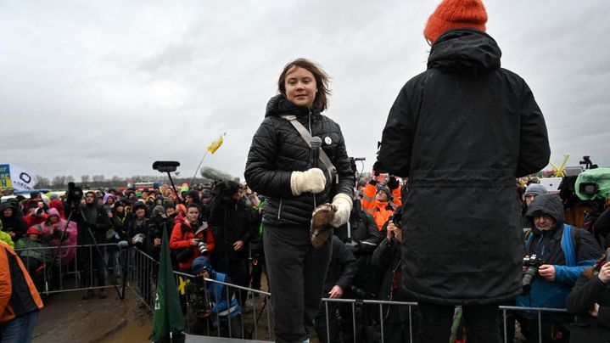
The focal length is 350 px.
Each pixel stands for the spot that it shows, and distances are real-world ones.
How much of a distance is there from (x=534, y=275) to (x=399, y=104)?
2.62 m

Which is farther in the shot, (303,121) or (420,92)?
(303,121)

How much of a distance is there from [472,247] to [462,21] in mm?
1056

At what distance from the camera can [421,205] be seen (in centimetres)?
154

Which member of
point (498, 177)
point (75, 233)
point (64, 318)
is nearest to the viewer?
point (498, 177)

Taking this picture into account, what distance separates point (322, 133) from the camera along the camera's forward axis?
2.13m

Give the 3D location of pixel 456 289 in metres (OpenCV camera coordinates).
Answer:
(0.63, 0.49, 1.46)

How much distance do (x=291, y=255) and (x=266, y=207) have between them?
31cm

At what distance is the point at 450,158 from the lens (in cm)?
150

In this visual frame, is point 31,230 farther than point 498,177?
Yes

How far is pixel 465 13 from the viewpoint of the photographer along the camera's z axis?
1641 mm

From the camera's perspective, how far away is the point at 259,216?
5.93 metres

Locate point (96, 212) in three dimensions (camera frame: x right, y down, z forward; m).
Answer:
(-4.36, 0.86, 7.23)

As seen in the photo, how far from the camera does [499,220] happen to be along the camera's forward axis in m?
1.46

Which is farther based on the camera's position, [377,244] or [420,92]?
[377,244]

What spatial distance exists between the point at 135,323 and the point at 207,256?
1.63 metres

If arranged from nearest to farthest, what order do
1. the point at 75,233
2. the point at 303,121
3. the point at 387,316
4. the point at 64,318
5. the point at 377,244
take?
the point at 303,121 < the point at 387,316 < the point at 377,244 < the point at 64,318 < the point at 75,233

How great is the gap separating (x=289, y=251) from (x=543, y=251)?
2827 mm

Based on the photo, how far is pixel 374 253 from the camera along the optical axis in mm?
4168

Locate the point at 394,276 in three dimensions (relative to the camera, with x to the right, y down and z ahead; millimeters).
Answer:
(992, 1167, 3859)

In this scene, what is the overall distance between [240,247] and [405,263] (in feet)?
14.1

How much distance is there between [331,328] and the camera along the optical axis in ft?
13.1

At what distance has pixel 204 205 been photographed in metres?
9.21
